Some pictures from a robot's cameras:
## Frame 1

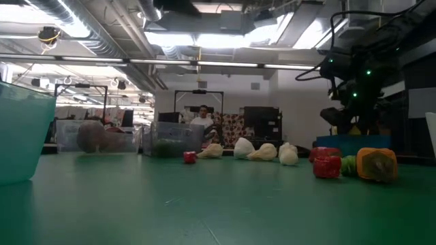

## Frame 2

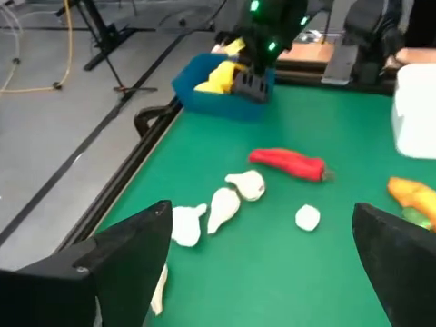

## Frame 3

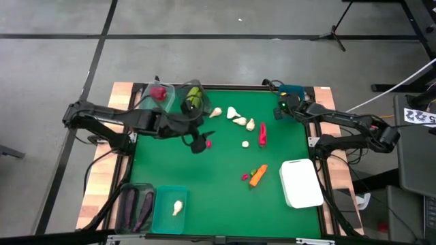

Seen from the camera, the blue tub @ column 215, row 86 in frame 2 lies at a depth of 592 millimeters.
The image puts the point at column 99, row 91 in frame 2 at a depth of 2256 millimeters.
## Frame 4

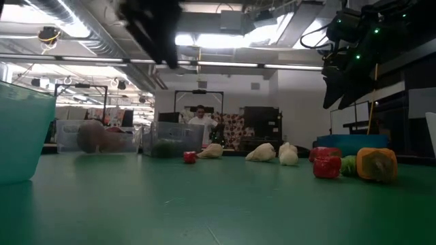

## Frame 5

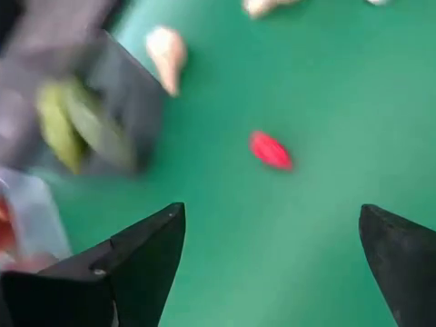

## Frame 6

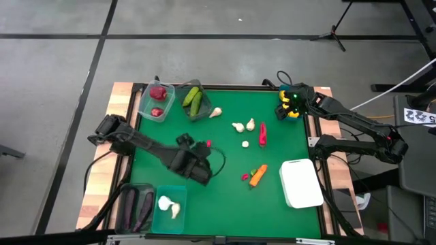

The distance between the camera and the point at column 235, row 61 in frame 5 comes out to 318 millimeters.
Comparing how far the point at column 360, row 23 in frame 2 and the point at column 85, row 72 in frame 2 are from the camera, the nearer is the point at column 360, row 23 in frame 2.
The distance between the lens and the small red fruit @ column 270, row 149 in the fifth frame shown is 256 millimeters.
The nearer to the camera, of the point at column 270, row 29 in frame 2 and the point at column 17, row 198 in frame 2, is the point at column 270, row 29 in frame 2.
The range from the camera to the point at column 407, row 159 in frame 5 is 223 millimeters.
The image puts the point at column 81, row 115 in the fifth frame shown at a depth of 343 millimeters.
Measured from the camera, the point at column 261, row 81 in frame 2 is 454 millimeters away.
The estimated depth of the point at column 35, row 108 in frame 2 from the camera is 2274 millimeters.
